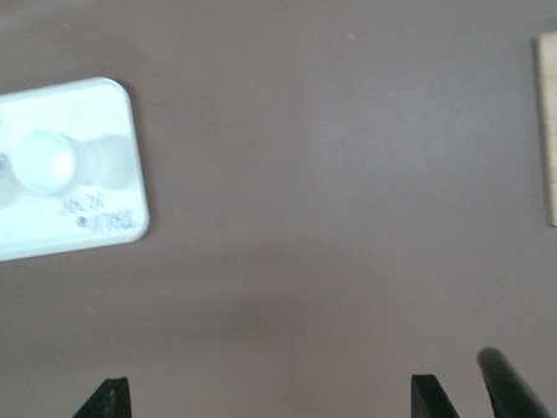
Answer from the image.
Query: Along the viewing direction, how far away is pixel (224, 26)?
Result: 62.6cm
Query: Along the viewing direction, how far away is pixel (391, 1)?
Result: 59.6cm
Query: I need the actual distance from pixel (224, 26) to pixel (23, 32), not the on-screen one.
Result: 27.9cm
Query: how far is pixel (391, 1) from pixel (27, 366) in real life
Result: 70.5cm
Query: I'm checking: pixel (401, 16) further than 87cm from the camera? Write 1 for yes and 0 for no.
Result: 0
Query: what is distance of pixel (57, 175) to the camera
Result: 60.5cm
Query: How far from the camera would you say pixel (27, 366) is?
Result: 69.0cm
